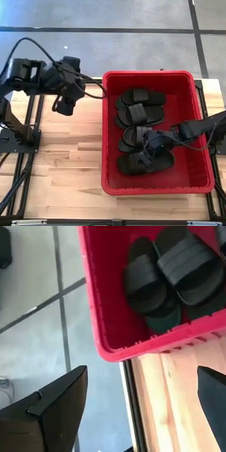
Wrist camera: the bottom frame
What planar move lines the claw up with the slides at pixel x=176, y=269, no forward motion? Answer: right: 0.087 metres; up: 0.051 metres
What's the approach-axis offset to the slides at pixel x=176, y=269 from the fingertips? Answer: 0.328 metres
